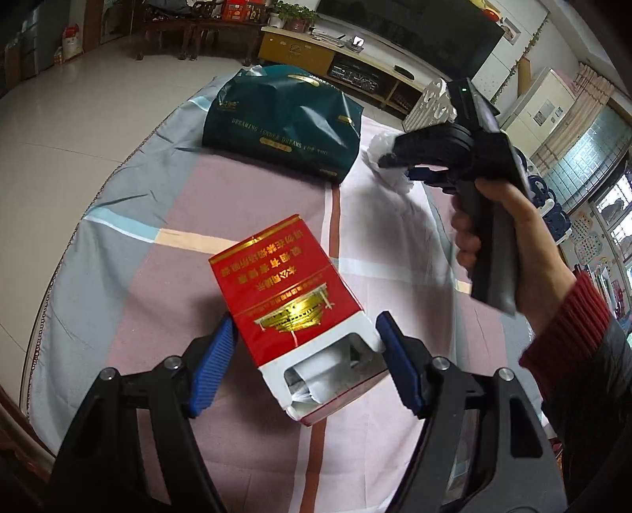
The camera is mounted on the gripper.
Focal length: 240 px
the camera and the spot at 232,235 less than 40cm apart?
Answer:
yep
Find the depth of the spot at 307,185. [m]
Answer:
The camera is 0.239m from the spot at 307,185.
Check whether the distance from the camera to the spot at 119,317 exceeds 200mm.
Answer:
nope
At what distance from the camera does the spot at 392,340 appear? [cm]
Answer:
Maybe 8.5cm.
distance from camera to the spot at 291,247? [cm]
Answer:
Close to 11.5cm.
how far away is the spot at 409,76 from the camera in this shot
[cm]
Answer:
That's 168.0cm.
